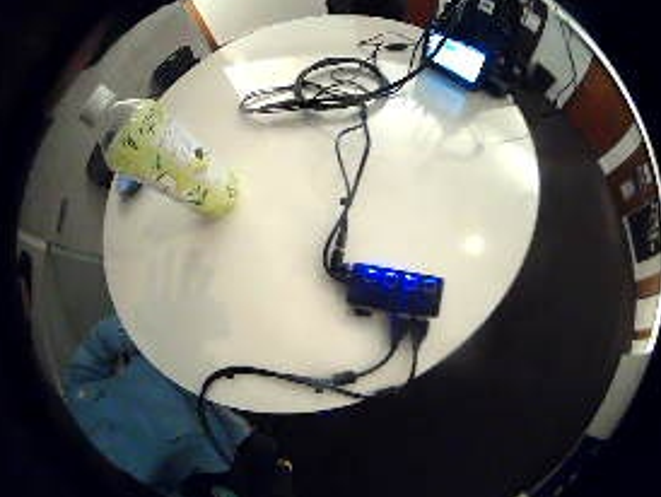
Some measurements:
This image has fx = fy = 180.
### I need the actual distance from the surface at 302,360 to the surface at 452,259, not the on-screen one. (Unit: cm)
Approximately 18.5 cm.

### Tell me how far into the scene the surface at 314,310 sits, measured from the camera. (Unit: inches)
Approximately 6.9 in.

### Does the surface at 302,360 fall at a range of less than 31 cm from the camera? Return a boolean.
True

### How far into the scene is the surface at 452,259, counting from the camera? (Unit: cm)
Approximately 16.4 cm.

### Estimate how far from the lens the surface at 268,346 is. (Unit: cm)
Approximately 17.3 cm.

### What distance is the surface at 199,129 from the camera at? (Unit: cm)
Approximately 28.7 cm.

